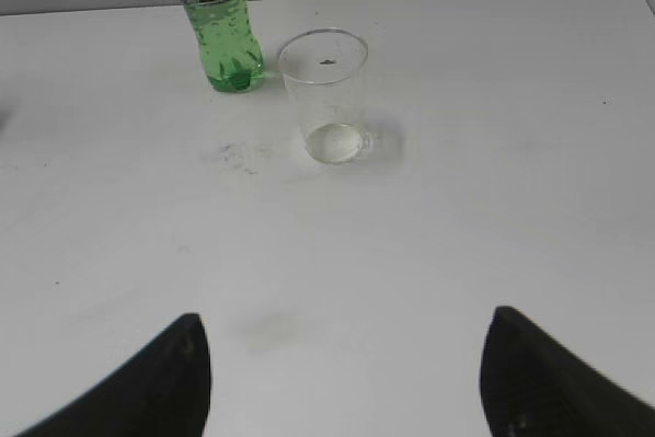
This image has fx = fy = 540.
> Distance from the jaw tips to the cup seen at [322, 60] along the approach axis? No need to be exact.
38 cm.
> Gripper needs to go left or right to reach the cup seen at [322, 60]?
Left.
